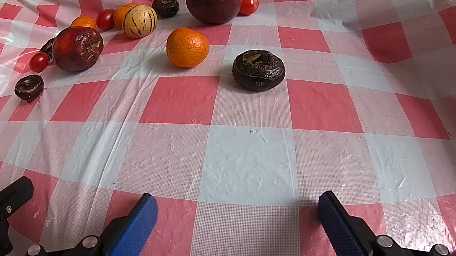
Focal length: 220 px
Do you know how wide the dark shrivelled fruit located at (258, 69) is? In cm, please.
4.2 centimetres
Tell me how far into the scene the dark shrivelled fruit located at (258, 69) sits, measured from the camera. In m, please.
0.162 metres
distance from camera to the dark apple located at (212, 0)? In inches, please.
8.4 inches
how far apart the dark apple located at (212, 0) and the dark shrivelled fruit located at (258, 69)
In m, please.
0.123 metres
